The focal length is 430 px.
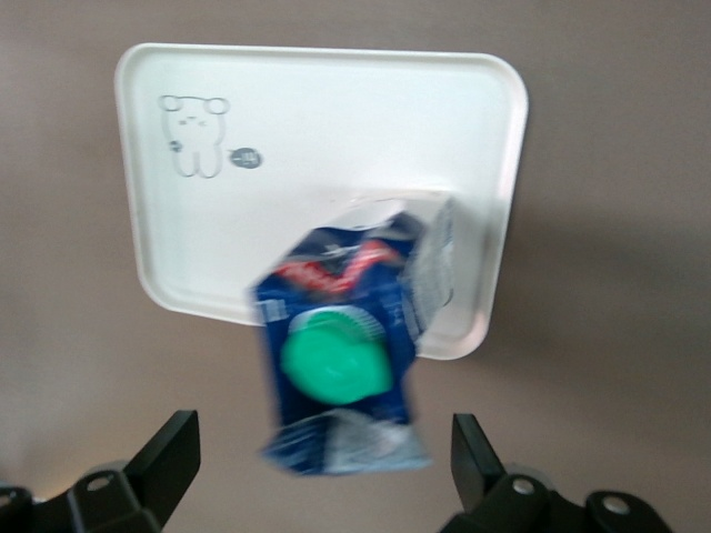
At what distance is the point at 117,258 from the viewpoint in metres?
0.412

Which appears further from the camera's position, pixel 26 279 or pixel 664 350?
pixel 26 279

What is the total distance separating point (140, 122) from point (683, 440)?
0.502 metres

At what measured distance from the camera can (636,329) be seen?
1.016 ft

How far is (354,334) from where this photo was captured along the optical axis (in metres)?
0.154

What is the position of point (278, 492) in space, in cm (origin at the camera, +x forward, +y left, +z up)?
(45.5, 8.5, -23.9)

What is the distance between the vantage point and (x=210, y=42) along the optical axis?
324mm

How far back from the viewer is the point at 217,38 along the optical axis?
32.2cm

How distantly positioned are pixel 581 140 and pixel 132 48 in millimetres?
341

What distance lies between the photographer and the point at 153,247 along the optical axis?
395 mm

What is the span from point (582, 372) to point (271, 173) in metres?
0.289

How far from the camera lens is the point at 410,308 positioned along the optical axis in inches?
6.78

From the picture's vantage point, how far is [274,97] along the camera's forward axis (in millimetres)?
323

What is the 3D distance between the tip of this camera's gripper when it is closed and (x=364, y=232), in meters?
0.084

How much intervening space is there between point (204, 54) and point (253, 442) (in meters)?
0.362

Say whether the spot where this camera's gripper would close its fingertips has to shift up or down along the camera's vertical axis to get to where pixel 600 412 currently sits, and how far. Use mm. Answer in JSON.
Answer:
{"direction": "down", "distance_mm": 54}

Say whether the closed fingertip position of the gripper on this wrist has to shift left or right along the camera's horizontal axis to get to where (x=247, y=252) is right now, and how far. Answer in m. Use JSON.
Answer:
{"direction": "left", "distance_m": 0.085}

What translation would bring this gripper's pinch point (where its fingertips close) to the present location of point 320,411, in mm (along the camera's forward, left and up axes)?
(4, 4, 4)

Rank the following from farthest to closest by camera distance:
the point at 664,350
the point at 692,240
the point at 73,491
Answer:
the point at 664,350
the point at 692,240
the point at 73,491

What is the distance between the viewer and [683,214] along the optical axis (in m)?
0.279

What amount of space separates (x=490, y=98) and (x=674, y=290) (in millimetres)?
184

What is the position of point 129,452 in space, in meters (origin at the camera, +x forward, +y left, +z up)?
(0.497, 0.267, -0.215)

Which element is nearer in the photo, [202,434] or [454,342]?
[454,342]

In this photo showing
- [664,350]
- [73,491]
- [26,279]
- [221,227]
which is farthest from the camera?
[26,279]

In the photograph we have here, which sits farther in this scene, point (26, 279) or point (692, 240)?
point (26, 279)

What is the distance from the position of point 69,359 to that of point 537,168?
50.9 cm

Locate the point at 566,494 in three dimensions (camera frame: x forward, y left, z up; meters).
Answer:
(0.367, -0.179, -0.195)
